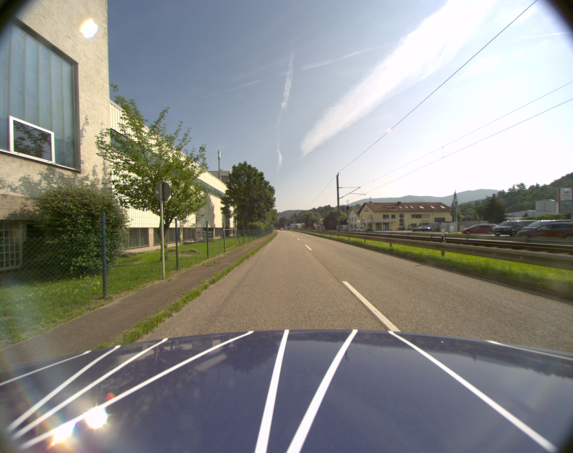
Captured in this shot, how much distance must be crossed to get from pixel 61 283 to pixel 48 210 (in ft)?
6.92

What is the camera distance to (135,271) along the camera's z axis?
24.5 ft

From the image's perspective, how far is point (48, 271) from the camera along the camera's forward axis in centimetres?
630

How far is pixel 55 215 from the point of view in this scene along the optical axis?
536 cm

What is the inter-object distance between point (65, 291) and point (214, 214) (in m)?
28.1

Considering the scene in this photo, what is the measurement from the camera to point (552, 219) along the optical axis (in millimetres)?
56002

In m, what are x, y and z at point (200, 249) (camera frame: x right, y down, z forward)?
(-6.62, 1.75, 15.50)

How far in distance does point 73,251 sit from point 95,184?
3634 mm

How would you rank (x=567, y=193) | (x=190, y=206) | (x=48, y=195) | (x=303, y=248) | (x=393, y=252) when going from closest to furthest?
(x=48, y=195) → (x=190, y=206) → (x=393, y=252) → (x=303, y=248) → (x=567, y=193)

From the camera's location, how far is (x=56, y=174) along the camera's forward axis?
665 cm

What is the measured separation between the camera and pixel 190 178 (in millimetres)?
8176

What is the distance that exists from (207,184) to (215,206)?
416cm

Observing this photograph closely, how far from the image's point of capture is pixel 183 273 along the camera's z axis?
7290mm

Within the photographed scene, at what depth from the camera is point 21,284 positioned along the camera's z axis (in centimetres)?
572

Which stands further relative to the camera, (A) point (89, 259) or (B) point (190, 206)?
(B) point (190, 206)

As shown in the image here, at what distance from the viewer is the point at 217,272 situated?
758 centimetres

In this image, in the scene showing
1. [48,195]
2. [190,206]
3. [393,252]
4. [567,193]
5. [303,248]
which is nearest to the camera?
[48,195]

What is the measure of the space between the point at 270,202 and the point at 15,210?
25.6 m

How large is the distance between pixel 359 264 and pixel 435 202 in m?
81.6

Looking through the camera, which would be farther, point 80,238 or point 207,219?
point 207,219

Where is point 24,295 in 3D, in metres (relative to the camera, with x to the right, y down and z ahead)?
(-6.29, 1.64, 4.86)

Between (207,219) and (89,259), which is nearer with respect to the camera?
(89,259)

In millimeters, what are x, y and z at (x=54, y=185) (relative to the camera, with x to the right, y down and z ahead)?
(-7482, -1326, 6560)
